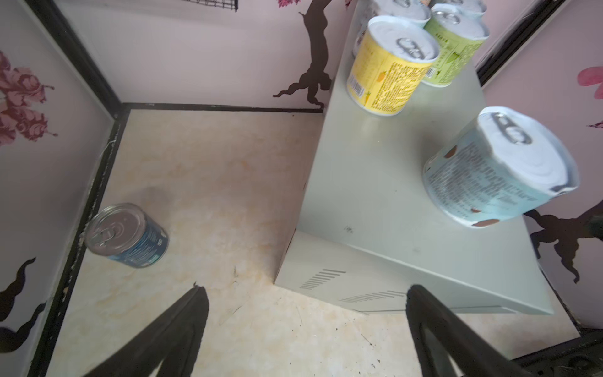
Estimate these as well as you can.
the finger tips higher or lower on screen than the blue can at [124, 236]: lower
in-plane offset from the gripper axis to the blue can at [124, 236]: left 29.7 cm / down 14.9 cm
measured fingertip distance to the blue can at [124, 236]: 39.7 cm
